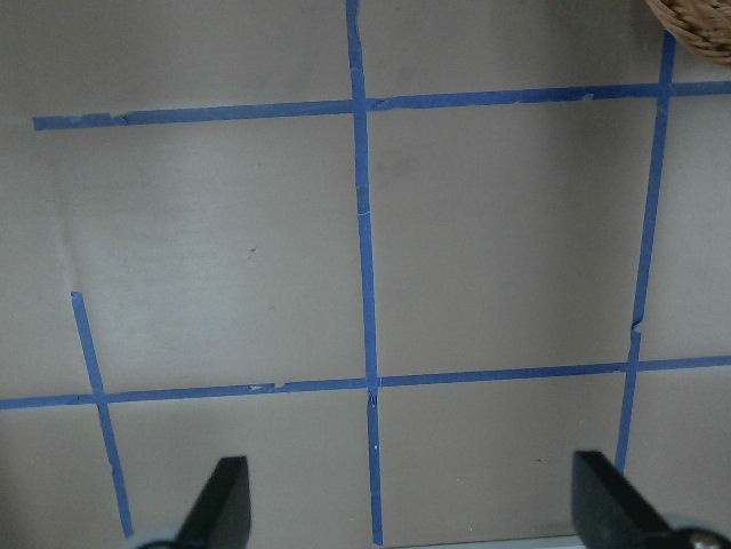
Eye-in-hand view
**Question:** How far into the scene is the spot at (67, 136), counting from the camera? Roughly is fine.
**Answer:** 41 cm

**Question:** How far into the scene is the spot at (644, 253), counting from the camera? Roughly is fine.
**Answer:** 45 cm

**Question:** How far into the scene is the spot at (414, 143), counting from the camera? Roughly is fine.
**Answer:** 42 cm

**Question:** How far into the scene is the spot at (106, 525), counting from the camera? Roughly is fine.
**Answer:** 52 cm

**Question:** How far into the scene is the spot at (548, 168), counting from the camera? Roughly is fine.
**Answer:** 43 cm

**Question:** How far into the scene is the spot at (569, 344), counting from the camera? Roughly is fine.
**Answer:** 48 cm

